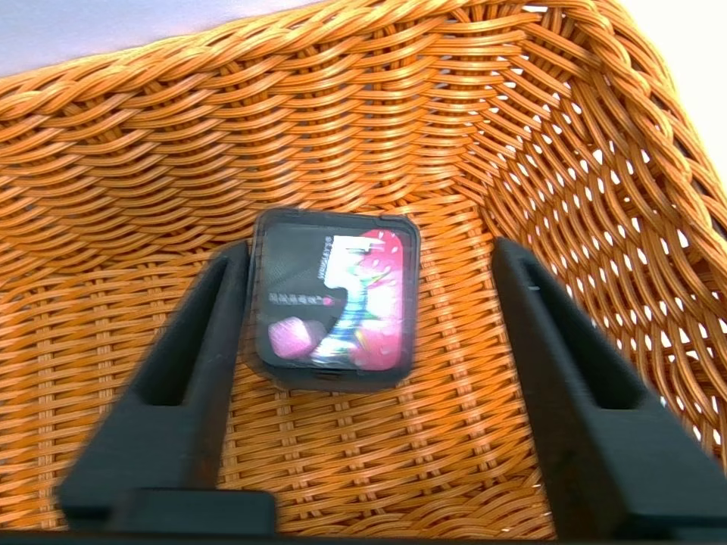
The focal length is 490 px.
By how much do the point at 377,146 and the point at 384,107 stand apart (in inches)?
0.77

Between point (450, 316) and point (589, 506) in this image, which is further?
point (450, 316)

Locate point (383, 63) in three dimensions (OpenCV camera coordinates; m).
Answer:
(0.006, -0.068, 0.162)

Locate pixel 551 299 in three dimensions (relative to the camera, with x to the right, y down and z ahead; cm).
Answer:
(4.3, 0.6, 11.6)

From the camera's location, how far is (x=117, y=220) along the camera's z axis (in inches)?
7.56

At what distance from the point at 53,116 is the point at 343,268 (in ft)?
0.341

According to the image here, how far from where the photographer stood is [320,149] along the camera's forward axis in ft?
0.622

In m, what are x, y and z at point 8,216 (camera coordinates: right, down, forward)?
(-0.134, -0.021, 0.175)

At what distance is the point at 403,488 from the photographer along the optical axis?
187 millimetres

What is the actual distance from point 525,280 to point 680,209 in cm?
4.9

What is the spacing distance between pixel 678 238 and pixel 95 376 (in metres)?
0.211

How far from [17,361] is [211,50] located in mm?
154

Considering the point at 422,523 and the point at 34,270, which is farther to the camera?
the point at 34,270

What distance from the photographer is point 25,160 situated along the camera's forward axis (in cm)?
15.7

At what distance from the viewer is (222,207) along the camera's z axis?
0.201m

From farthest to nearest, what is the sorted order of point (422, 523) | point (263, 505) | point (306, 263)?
point (422, 523) → point (306, 263) → point (263, 505)

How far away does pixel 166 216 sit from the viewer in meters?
0.198

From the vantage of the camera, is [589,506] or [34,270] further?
[34,270]

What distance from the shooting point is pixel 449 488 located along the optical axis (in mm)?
188

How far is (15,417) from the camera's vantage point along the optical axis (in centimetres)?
18.8

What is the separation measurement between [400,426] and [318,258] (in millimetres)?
91

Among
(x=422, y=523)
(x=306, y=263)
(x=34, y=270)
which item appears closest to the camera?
(x=306, y=263)

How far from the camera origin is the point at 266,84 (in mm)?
157
